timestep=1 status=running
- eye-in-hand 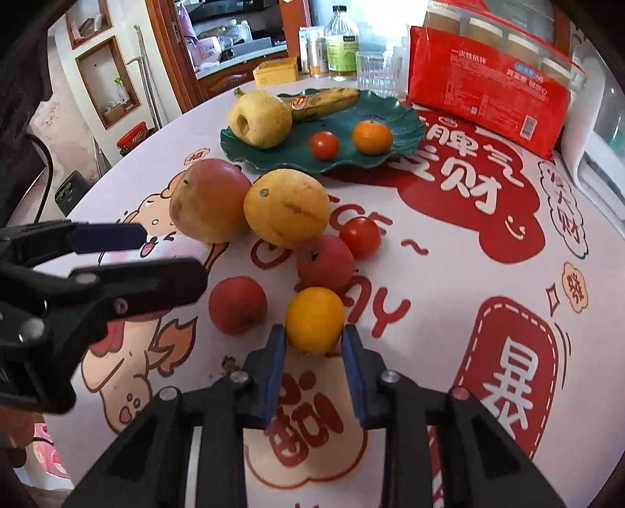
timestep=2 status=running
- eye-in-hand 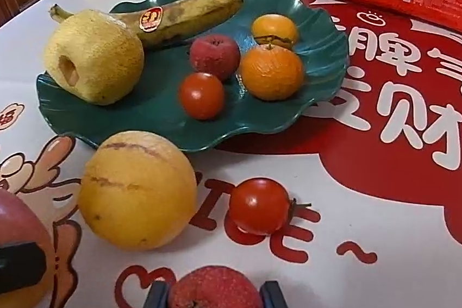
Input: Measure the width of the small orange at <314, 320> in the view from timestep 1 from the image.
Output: Approx. 2.9 cm.
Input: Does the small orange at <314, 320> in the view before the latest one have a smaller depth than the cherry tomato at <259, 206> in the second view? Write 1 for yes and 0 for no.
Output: 1
